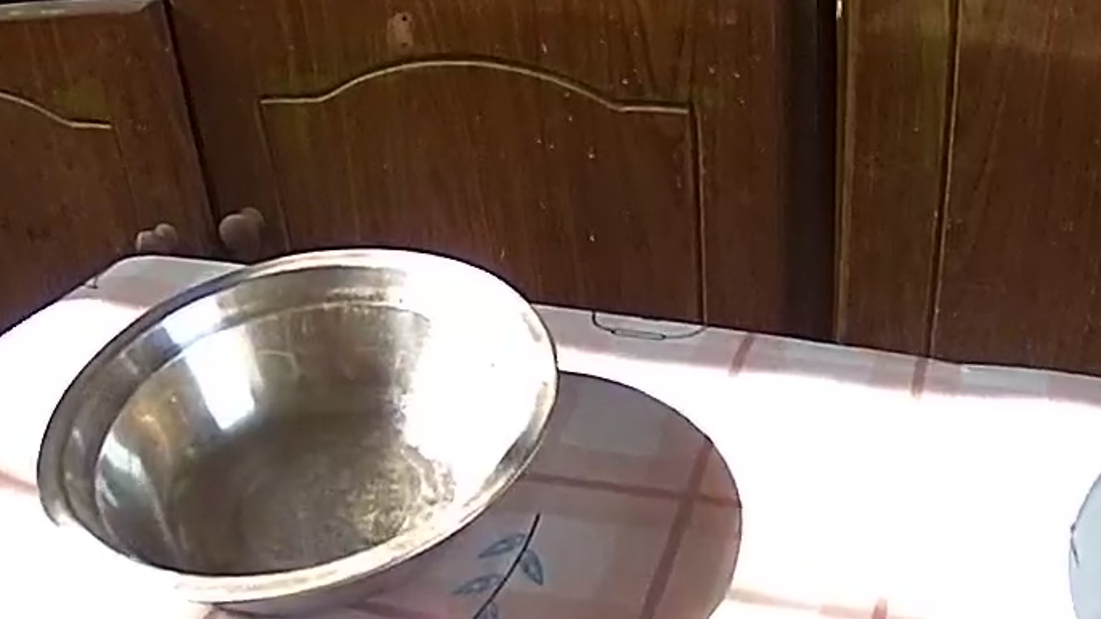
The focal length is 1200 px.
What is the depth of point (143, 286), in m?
0.531
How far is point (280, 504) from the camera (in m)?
0.405
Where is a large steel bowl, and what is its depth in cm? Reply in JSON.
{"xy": [300, 424], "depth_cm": 41.9}
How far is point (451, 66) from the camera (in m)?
0.630
